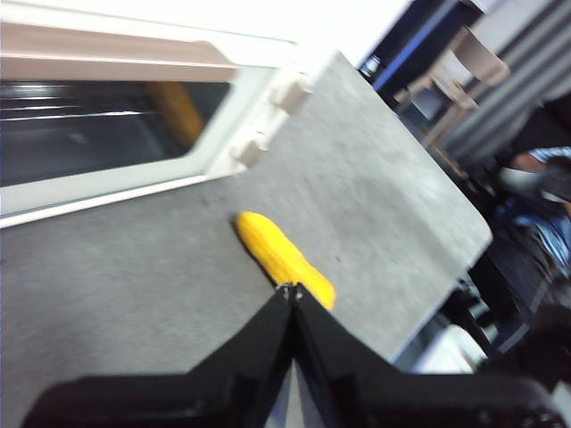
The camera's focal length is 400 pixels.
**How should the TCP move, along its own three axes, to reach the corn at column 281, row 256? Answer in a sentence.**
The gripper should go 1.2 cm left, 11.0 cm down and 25.9 cm forward.

